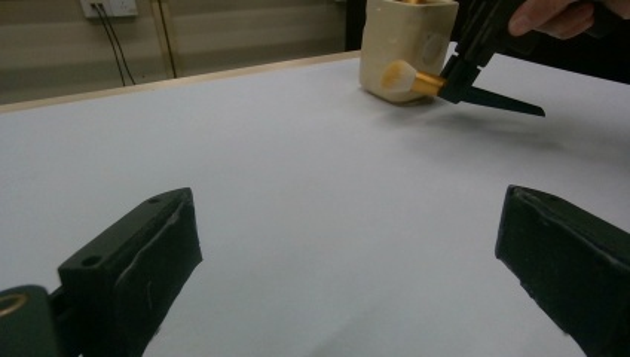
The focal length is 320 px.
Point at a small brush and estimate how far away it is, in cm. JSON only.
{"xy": [403, 79], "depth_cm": 34.0}
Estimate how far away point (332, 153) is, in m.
0.292
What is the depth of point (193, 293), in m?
0.172
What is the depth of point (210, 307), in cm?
16.6
